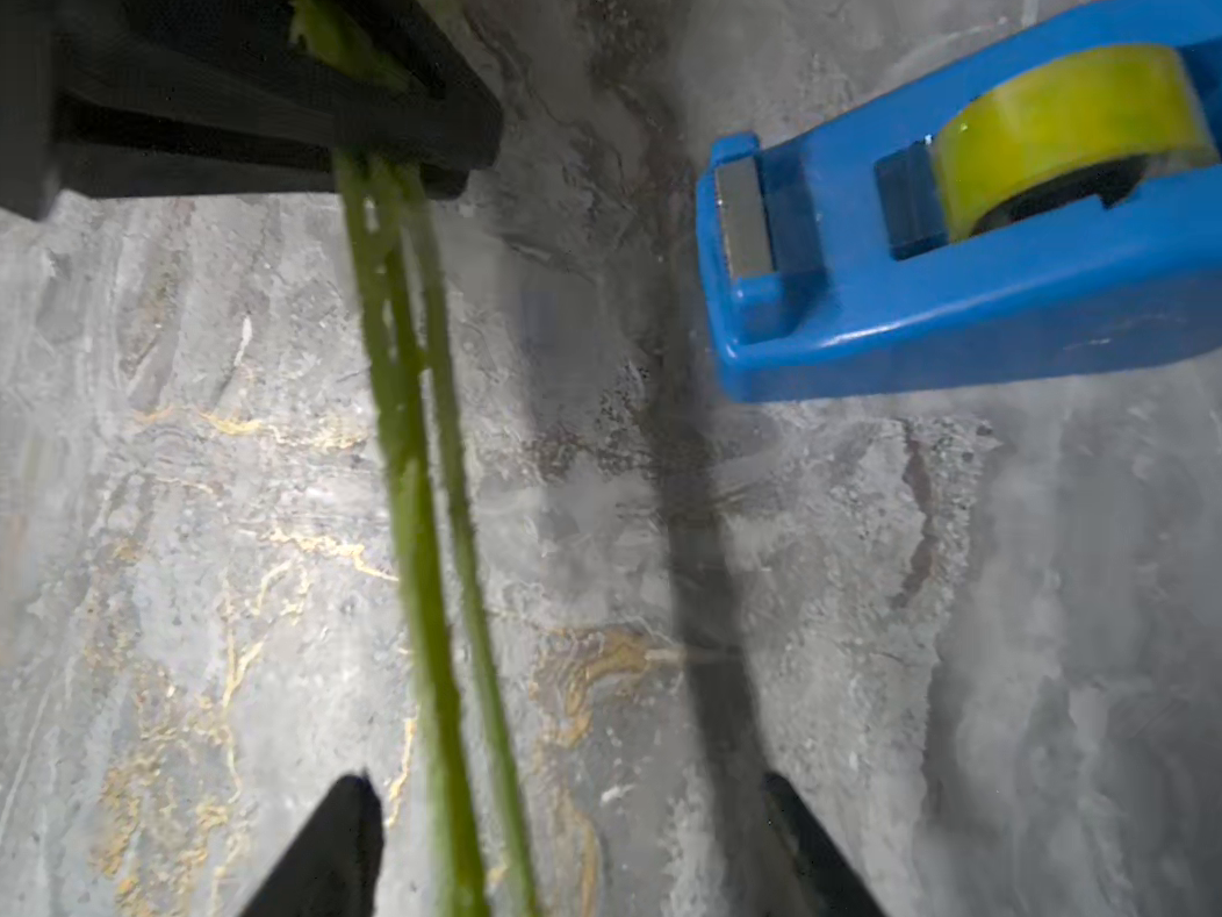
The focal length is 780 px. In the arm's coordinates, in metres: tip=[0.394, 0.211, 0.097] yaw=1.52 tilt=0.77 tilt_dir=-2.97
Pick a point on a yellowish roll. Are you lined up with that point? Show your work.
Yellowish roll: at (1100, 110)
Going straight down, the gripper lands at: (646, 731)
Gap right in the image ≈ 0.085 m
Gap up in the image ≈ 0.099 m
Image right, in the arm's axes = (cos(yaw), sin(yaw)) = (cos(1.52), sin(1.52)) = (0.051, 0.999)
Image up, in the arm's axes = (-sin(yaw), cos(yaw)) = (-0.999, 0.051)
Move = gap right × image right + gap up × image up = 0.085 × (0.051, 0.999) + 0.099 × (-0.999, 0.051) = (-0.095, 0.090) m
Goal = tip + move = (0.394, 0.211) + (-0.095, 0.090) = (0.299, 0.301) m
Length of the move = √((-0.095)² + 0.090²) = 0.131 m
Lined up (within 0.02 m)? 0.131 ≥ 0.02, so no
